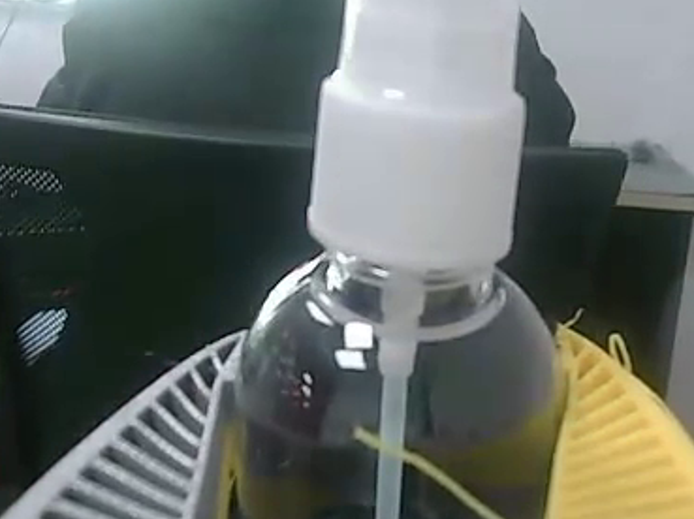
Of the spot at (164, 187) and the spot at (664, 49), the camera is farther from the spot at (664, 49).
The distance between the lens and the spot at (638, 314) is 5 feet.
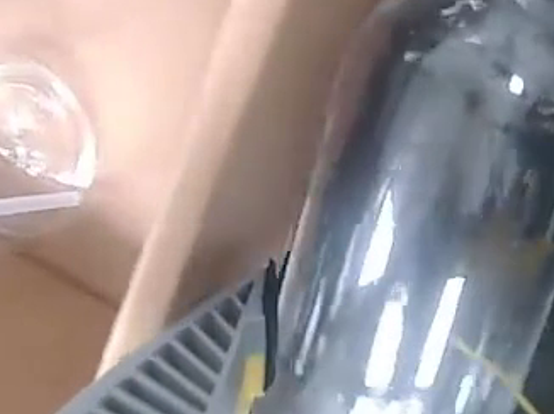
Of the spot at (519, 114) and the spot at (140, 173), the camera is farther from the spot at (140, 173).
